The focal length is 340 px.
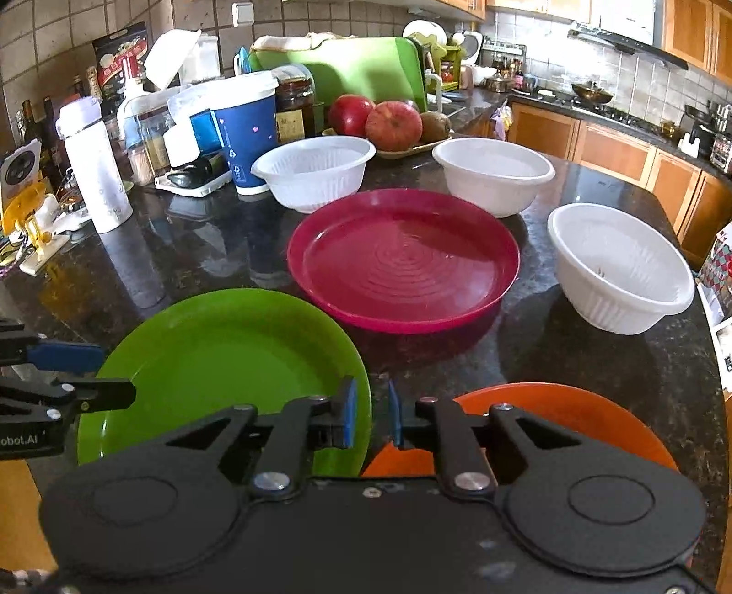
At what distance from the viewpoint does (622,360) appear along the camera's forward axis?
0.19 metres

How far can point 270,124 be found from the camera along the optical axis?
32.9 centimetres

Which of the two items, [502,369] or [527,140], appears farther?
[527,140]

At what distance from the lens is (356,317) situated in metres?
0.20

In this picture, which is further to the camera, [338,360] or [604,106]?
[604,106]

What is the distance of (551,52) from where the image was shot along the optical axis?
1.88 metres

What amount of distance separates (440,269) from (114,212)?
412 millimetres

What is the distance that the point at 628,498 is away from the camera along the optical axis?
0.04m

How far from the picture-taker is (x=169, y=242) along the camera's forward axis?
0.32 meters

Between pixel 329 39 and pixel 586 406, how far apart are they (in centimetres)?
67.7

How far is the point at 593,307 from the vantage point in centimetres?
18.7

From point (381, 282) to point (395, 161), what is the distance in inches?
10.33

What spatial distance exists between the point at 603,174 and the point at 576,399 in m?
0.49

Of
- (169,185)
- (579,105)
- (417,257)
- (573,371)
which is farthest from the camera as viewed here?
(579,105)

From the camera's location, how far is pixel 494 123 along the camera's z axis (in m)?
1.55

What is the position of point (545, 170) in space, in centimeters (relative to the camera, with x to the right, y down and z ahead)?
(18.2, -14.1, 30.8)

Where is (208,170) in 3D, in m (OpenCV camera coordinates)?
(-0.211, -0.171, 0.379)

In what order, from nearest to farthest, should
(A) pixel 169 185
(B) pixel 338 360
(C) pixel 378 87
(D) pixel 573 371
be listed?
1. (B) pixel 338 360
2. (D) pixel 573 371
3. (A) pixel 169 185
4. (C) pixel 378 87

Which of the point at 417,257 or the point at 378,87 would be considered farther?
the point at 378,87

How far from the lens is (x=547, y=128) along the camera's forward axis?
1.89 metres

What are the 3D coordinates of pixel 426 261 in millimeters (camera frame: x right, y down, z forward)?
(42, -34, 271)

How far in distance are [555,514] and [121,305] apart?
338 mm

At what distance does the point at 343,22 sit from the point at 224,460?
1621mm
